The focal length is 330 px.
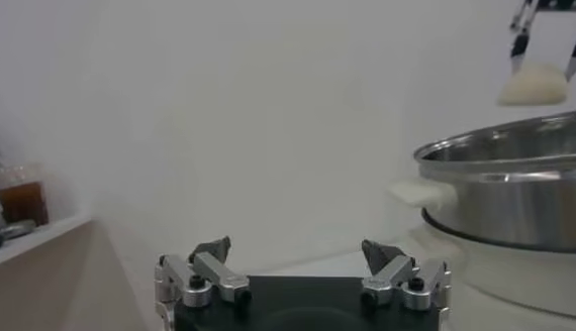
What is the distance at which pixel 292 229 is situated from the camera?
711mm

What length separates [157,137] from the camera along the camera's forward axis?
0.688 meters

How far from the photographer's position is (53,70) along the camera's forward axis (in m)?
0.668

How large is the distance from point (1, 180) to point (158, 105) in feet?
1.049

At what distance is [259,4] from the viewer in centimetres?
65.6

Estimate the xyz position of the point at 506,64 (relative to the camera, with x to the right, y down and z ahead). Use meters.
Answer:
(0.440, -0.204, 0.667)

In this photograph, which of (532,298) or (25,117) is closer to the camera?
(532,298)

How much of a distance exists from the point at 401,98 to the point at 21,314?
963 mm

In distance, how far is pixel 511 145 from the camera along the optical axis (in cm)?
46.0

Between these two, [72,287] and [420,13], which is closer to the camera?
[420,13]

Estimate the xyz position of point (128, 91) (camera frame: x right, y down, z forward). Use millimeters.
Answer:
(-327, -152, 675)

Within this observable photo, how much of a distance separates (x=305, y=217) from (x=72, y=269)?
531 millimetres

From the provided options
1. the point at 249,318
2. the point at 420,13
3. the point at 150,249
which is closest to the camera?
the point at 249,318

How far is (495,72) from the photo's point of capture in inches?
26.35

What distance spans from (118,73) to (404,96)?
0.586 metres

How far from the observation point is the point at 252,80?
26.54 inches

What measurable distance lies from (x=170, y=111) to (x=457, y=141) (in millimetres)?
532

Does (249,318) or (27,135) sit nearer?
(249,318)

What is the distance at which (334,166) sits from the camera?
69.5cm

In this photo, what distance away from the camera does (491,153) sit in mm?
466

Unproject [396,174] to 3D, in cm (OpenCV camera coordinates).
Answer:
(22.7, 1.8, 69.8)

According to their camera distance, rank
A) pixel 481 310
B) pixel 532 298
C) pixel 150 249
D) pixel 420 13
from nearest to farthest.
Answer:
1. pixel 532 298
2. pixel 481 310
3. pixel 420 13
4. pixel 150 249

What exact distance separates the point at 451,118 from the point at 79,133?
77.2cm
